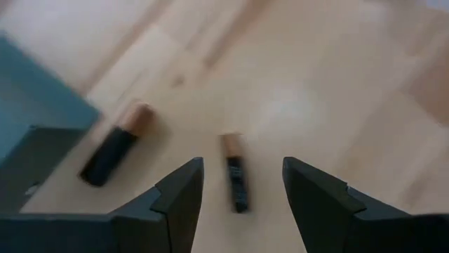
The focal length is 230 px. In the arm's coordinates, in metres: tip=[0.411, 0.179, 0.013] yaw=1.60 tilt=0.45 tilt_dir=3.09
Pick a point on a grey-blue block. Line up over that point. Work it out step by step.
Grey-blue block: at (31, 133)
Going straight down, the gripper lands at: (243, 166)
Gap right in the picture ≈ -0.089 m
Gap up in the picture ≈ 0.016 m
Picture right, in the arm's axes = (cos(yaw), sin(yaw)) = (cos(1.60), sin(1.60)) = (-0.029, 1.000)
Picture up, in the arm's axes = (-sin(yaw), cos(yaw)) = (-1.000, -0.029)
Move = gap right × picture right + gap up × picture up = -0.089 × (-0.029, 1.000) + 0.016 × (-1.000, -0.029) = (-0.013, -0.089) m
Goal = tip + move = (0.411, 0.179) + (-0.013, -0.089) = (0.398, 0.090) m
Distance to move = √((-0.013)² + (-0.089)²) = 0.090 m
Lined up already (within 0.02 m)? 0.090 ≥ 0.02, so no
